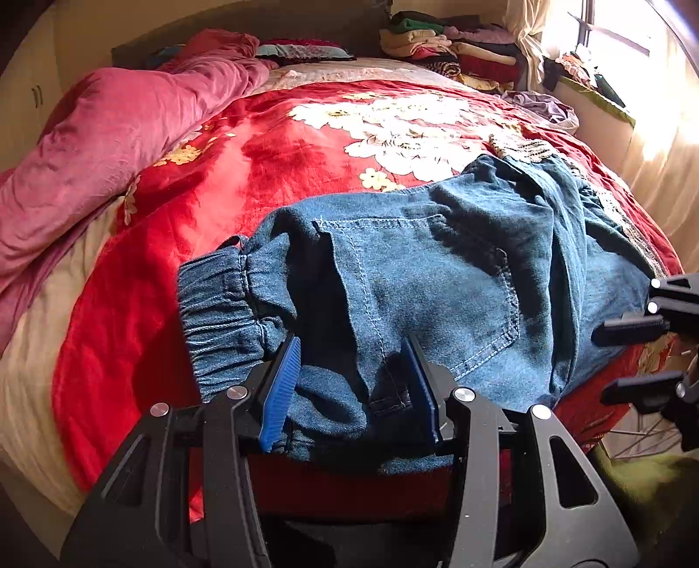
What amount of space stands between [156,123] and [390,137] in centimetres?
35.2

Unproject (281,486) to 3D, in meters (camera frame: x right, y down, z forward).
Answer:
(-0.036, 0.110, 0.108)

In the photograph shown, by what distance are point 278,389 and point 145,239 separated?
0.173 meters

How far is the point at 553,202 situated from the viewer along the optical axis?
19.1cm

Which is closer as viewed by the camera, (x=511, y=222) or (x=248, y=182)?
(x=511, y=222)

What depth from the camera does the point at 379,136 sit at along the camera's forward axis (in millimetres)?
297

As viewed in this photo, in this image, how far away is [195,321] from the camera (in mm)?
103

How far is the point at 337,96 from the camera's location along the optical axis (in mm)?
448

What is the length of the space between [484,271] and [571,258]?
92 mm

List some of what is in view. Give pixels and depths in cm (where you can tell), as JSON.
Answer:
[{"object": "red flowered blanket", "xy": [262, 153], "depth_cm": 26.8}, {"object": "pink duvet", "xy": [109, 144]}]

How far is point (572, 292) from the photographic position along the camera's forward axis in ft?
0.473

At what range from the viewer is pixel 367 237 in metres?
0.150

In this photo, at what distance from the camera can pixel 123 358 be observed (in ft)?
0.419

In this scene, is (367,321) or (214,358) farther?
(367,321)

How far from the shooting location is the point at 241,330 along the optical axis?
0.344 feet

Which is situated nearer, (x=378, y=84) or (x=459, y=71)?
(x=378, y=84)

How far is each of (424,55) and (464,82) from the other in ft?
0.994

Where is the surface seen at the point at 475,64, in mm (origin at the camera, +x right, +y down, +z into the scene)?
(827, -1407, 1195)
